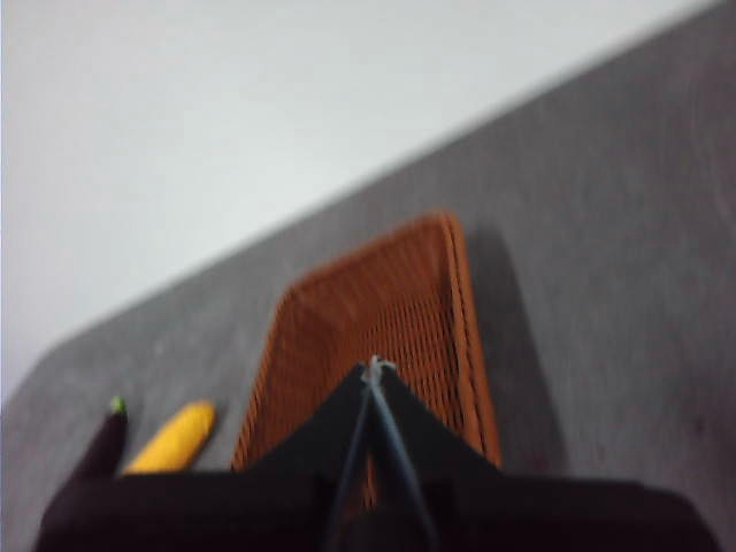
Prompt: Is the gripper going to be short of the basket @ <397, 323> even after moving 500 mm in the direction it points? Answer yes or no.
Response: No.

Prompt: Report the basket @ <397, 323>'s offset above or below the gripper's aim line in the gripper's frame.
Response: The gripper should go 136 mm down.

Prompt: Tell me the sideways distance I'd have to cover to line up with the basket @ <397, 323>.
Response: Something like 19 mm right.

